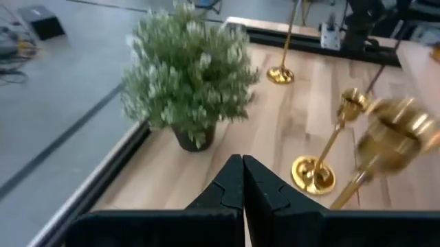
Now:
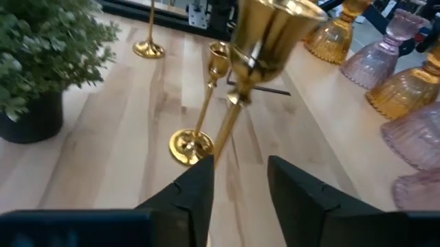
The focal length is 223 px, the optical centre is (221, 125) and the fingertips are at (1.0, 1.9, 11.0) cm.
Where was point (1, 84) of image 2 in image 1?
[193, 122]
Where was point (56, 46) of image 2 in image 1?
[224, 99]
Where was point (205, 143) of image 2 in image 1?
[326, 174]
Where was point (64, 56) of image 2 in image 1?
[226, 103]
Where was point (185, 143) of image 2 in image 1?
[305, 170]
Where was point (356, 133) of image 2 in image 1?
out of view
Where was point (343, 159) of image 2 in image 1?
out of view
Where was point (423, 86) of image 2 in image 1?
out of view
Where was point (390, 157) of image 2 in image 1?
out of view
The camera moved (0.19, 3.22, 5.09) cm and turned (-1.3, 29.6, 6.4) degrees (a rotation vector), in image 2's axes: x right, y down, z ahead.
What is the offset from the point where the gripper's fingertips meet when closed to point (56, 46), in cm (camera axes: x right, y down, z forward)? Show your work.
In image 1: (224, 99)
Lens distortion: small
Corrected for the turn = (224, 99) rotated by (1.3, -29.6, -6.4) degrees = (94, 97)
Parallax in y = 97 - 46 = 51 px
Pixels from centre = 97 - 125 = -28 px
Depth = (focal length * move down - pixels from centre * move ahead) / parallax = (223 * 3.22 - (-28) * 5.09) / 51 = (718.06 - (-142.52)) / 51 = 860.58 / 51 = 16.9 cm
Right of the camera: about -12.7 cm
Down from the camera: about -6.1 cm
Offset = (right, down, depth) - fingertips = (-12.7, -6.1, 16.9) - (1.0, 1.9, 11.0) = (-13.7, -8.0, 5.9) cm
If I closed now, would that point be between the fingertips? no
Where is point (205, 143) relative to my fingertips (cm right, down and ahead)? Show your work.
In image 1: (326, 174)
Lens distortion: small
Corrected for the turn = (326, 174) rotated by (1.3, -29.6, -6.4) degrees = (208, 159)
Parallax in y = 159 - 143 = 16 px
Pixels from centre = 159 - 125 = 34 px
Depth = (focal length * move down - pixels from centre * move ahead) / parallax = (223 * 3.22 - 34 * 5.09) / 16 = (718.06 - 173.06) / 16 = 545 / 16 = 34.1 cm
Right of the camera = (x - centre x) * depth / focal length = (205 - 221) * 34.1 / 223 = -2.4 cm
Down from the camera = (y - centre y) * depth / focal length = (143 - 125) * 34.1 / 223 = 2.8 cm
Offset = (right, down, depth) - fingertips = (-2.4, 2.8, 34.1) - (1.0, 1.9, 11.0) = (-3.4, 0.9, 23.1) cm
If I closed now, would that point be between the fingertips? no
